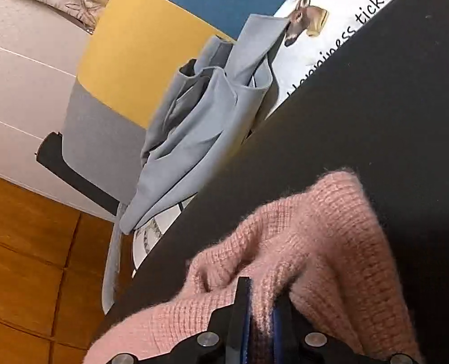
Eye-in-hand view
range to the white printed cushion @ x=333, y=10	368 millimeters
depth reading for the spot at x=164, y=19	624 millimeters
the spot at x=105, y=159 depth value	943 millimeters
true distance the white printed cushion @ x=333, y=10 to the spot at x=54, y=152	1186 millimeters
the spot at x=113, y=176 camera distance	990 millimeters
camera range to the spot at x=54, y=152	1075 millimeters
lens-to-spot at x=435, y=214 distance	78 millimeters
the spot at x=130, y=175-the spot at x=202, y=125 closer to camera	The spot at x=202, y=125
